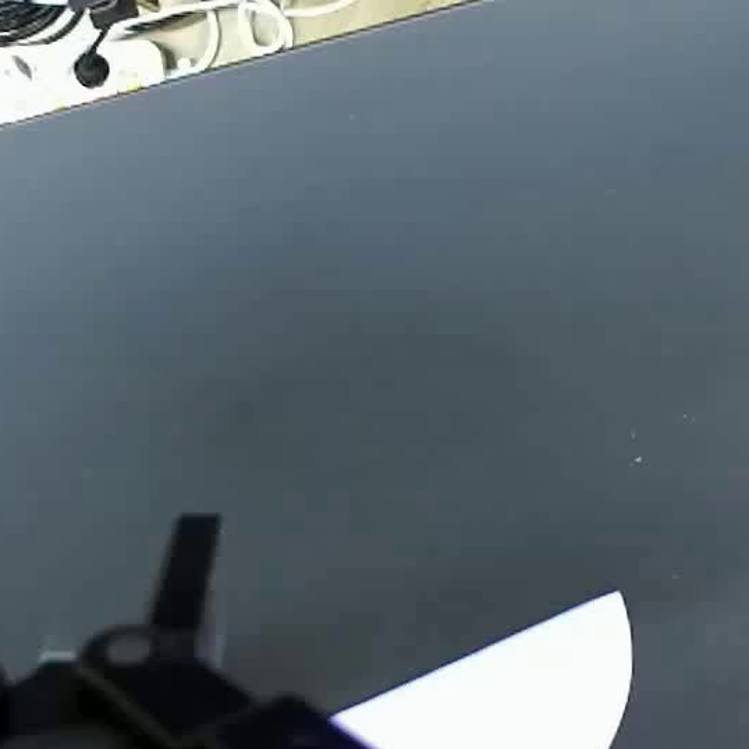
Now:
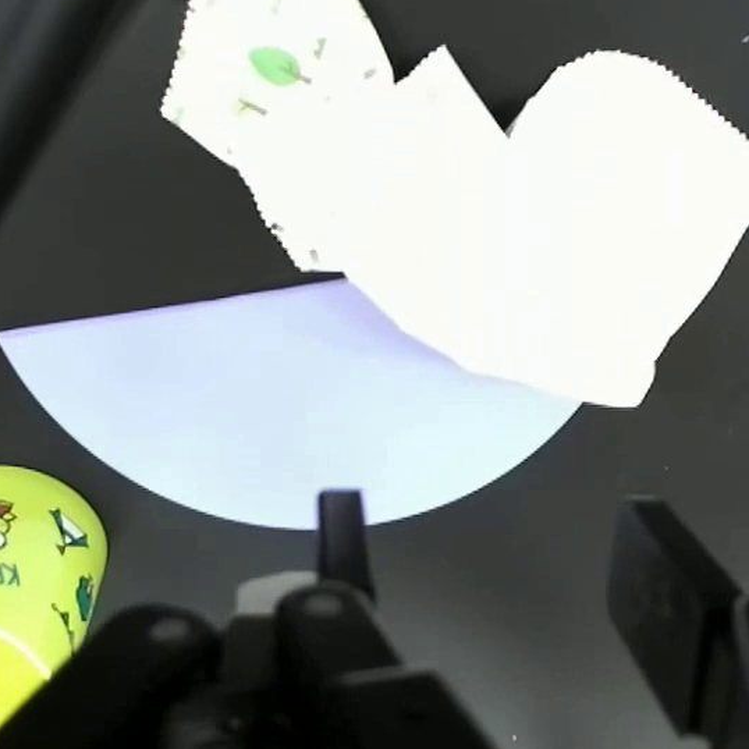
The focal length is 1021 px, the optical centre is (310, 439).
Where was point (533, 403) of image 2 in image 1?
[582, 731]
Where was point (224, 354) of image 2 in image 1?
out of view
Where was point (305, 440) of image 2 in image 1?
out of view
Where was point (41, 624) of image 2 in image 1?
out of view
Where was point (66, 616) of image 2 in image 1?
out of view
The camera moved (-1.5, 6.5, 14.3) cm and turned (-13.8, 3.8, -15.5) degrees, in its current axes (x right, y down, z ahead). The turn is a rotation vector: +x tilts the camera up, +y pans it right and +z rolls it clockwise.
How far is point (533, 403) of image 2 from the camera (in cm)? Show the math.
In image 1: (582, 731)
Lens distortion: small
Without the rotation = (582, 731) rotated by (13.8, -3.8, 15.5) degrees = (450, 527)
Parallax in y = 527 − 403 = 124 px
Pixels from centre = 527 − 439 = 88 px
Depth = (focal length × move down − pixels from centre × move ahead) ÷ parallax = (1021 × 6.5 − 88 × 14.3) ÷ 124 = (6636.5 − 1258.4) ÷ 124 = 5378.1 ÷ 124 = 43.4 cm
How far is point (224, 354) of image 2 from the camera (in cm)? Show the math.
In image 1: out of view, so can't triangulate
Depth by eye ≈ 42.5 cm
